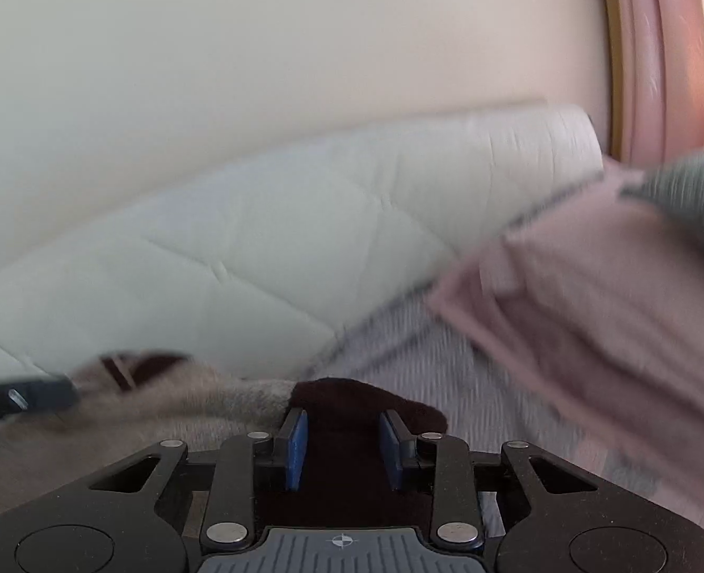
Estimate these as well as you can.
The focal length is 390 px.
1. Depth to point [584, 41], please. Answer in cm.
109.9 centimeters.
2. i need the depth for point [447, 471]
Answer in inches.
3.0 inches.
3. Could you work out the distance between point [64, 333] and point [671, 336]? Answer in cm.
58.4 centimeters.
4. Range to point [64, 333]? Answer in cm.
29.7 centimeters.
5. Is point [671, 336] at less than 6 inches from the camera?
No.
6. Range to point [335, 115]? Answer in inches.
24.7 inches.
